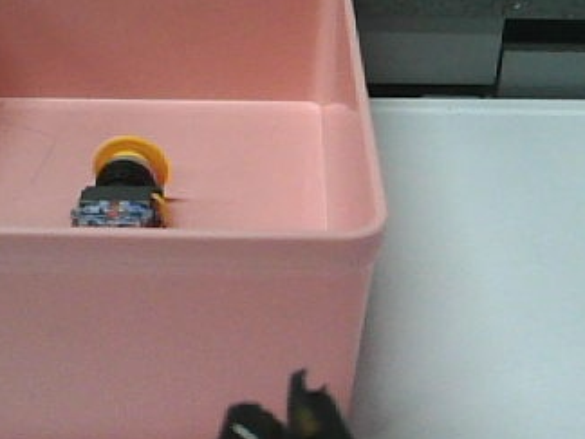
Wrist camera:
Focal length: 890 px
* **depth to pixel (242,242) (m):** 0.270
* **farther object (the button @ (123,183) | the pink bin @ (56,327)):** button
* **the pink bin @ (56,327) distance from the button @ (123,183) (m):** 0.150
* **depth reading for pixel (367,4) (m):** 0.566
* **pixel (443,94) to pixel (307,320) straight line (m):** 0.351
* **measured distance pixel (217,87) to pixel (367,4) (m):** 0.108
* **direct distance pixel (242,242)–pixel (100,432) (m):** 0.103
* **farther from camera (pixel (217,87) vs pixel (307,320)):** pixel (217,87)
